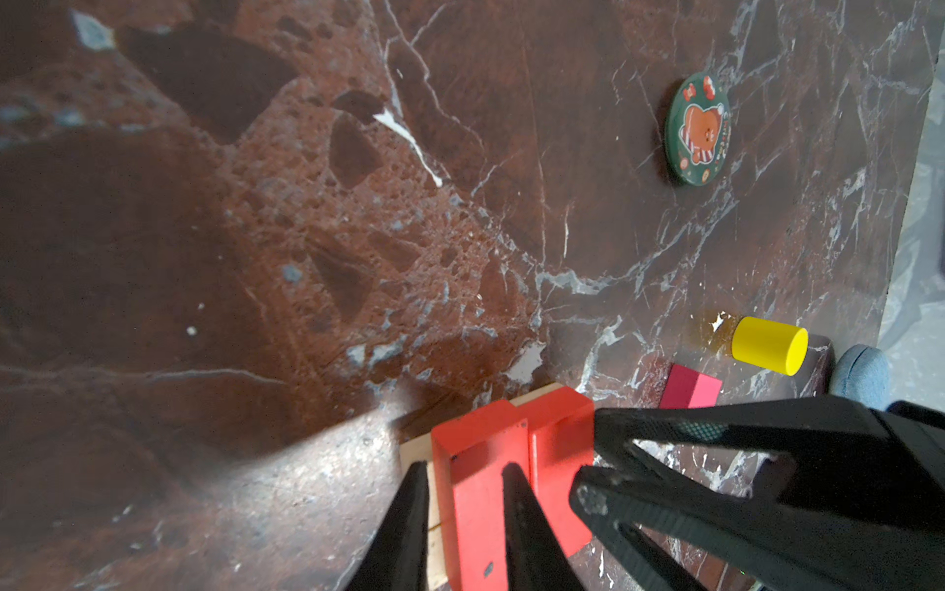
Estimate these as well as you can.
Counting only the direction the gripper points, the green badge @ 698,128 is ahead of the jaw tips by 11.4 cm.
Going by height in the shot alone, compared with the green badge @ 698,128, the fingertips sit lower.
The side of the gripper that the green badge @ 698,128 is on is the right.
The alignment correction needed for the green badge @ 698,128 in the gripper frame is 11.2 cm right and 8.3 cm up.
